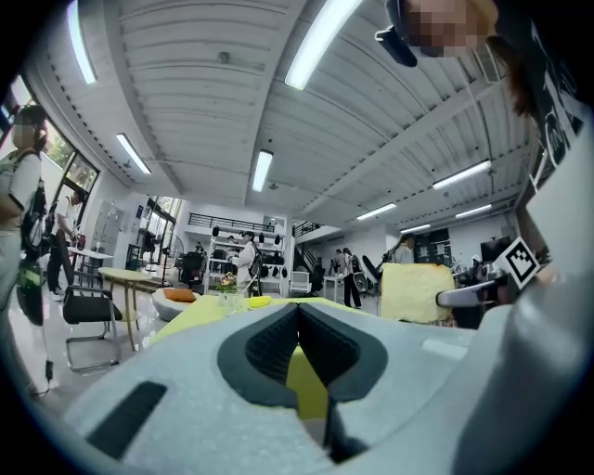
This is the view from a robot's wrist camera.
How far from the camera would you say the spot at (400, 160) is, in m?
The spot at (400, 160) sits about 2.076 m away.
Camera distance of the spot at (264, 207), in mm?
Approximately 4382 mm.
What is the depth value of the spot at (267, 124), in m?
Roughly 1.733 m from the viewpoint.
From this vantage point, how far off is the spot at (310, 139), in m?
Estimated at 1.986 m.
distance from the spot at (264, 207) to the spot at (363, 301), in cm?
453.9 cm
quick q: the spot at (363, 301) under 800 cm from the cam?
yes
